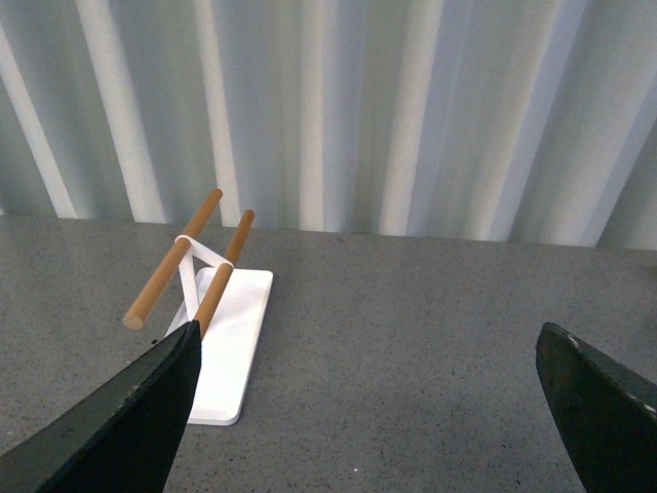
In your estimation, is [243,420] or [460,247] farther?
[460,247]

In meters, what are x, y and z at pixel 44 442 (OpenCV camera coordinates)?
(-0.043, 0.029, 0.062)

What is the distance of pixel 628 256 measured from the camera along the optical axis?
0.69 meters

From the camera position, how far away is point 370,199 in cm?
67.6

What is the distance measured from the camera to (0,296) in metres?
0.53

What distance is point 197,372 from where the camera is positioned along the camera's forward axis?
9.9 cm

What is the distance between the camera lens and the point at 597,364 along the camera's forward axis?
0.264ft

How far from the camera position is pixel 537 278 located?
0.62 m

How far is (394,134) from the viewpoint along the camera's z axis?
616 millimetres

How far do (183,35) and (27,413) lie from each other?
48.7cm

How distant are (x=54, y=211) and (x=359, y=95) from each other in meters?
0.56

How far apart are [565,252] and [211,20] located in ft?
2.15

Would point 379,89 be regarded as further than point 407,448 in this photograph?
Yes

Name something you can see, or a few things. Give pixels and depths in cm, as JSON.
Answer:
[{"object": "desktop", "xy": [411, 329], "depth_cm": 50.6}, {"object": "rack", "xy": [210, 308], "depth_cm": 34.9}]

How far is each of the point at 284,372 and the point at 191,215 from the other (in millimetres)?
383

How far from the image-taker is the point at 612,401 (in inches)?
2.96

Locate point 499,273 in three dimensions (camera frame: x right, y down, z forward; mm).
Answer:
(263, 33, 628)

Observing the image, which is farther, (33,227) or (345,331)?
(33,227)
